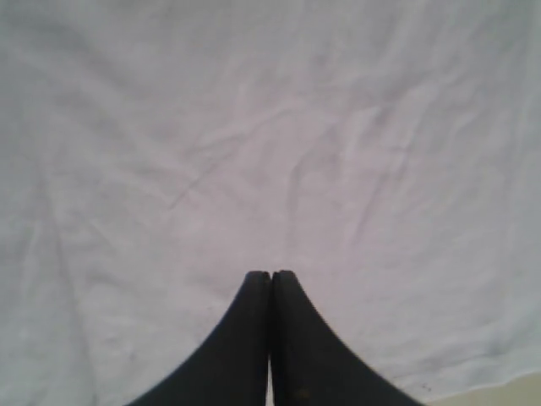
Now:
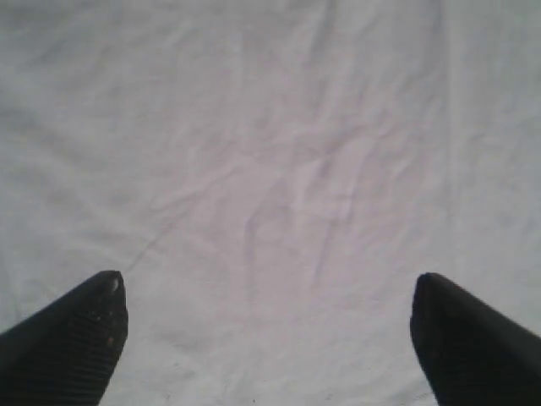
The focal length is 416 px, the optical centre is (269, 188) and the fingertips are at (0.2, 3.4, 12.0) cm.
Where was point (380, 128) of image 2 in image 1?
[446, 77]
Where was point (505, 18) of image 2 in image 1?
out of view
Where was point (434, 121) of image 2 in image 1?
[506, 73]
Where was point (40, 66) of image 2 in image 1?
out of view
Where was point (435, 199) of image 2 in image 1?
[495, 159]
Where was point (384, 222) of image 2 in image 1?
[437, 179]
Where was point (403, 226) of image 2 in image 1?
[456, 185]
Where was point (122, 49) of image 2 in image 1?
out of view
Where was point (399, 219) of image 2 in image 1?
[453, 177]
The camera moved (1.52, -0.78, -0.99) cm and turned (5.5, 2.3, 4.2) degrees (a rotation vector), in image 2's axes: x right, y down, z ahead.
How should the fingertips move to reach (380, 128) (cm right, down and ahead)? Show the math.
Match in image 1: (446, 77)
Lens distortion: small
Without the rotation = (446, 77) rotated by (-5.5, -2.3, -4.2) degrees = (416, 109)
Disparity in x = 416 - 380 = 36 px
Pixels from centre = 416 - 269 = 147 px
Depth = (focal length * move right - pixels from centre * move ahead) / disparity = (416 * 1.52 - 147 * (-0.99)) / 36 = (632.32 - (-145.53)) / 36 = 777.85 / 36 = 21.6 cm
Right of the camera = (x - centre x) * depth / focal length = (380 - 269) * 21.6 / 416 = 5.8 cm
Down from the camera = (y - centre y) * depth / focal length = (128 - 188) * 21.6 / 416 = -3.1 cm
Offset = (right, down, depth) - fingertips = (5.8, -3.1, 21.6) - (0.2, 3.4, 12.0) = (5.6, -6.5, 9.6) cm
If I closed now, would that point be between the fingertips? no
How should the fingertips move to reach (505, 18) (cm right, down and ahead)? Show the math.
Match in image 1: out of view, so can't triangulate
Depth by eye: about 22.1 cm
Right of the camera: about 12.4 cm
Down from the camera: about -8.9 cm
Offset = (right, down, depth) - fingertips = (12.4, -8.9, 22.1) - (0.2, 3.4, 12.0) = (12.2, -12.3, 10.1) cm
If I closed now, would that point be between the fingertips? no
